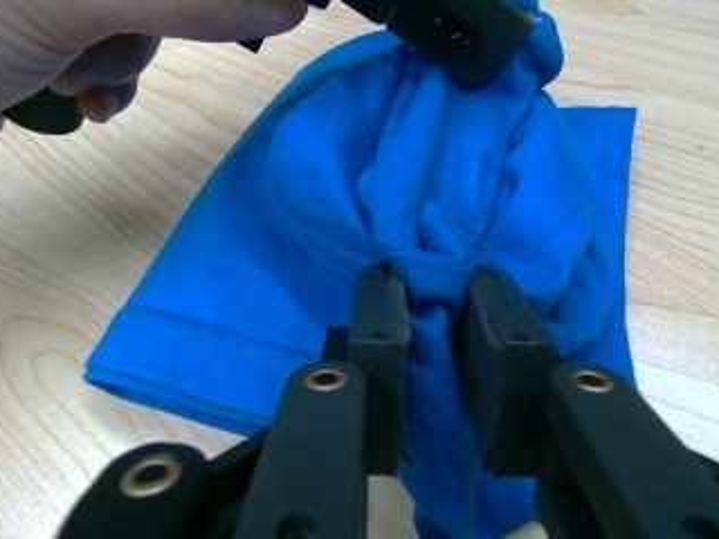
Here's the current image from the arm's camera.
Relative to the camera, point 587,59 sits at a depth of 217 millimetres.
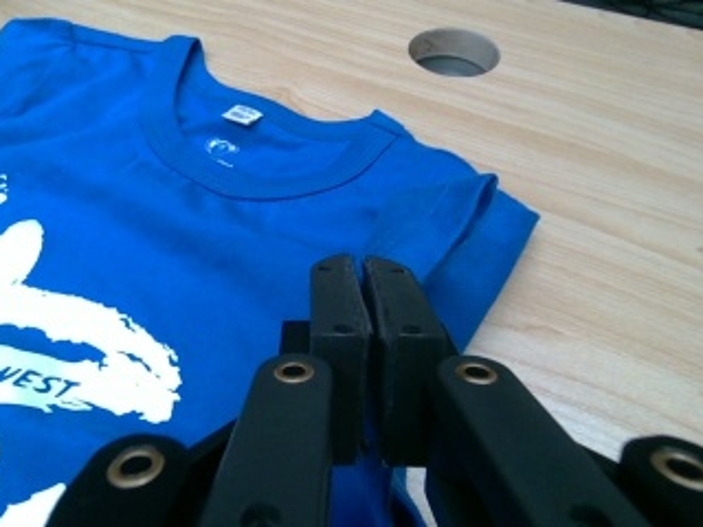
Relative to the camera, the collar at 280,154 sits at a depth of 212 millimetres.
